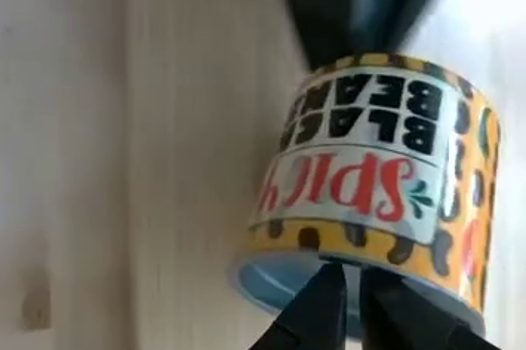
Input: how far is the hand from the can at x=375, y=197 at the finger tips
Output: 2.2 cm
